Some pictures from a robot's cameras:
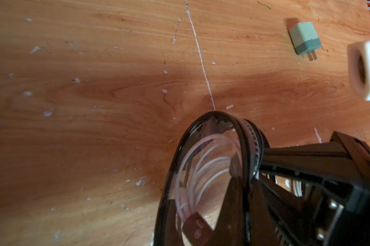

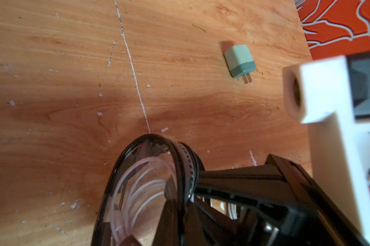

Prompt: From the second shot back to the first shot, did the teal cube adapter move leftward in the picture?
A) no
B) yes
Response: A)

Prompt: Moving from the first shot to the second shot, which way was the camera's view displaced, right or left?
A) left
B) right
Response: B)

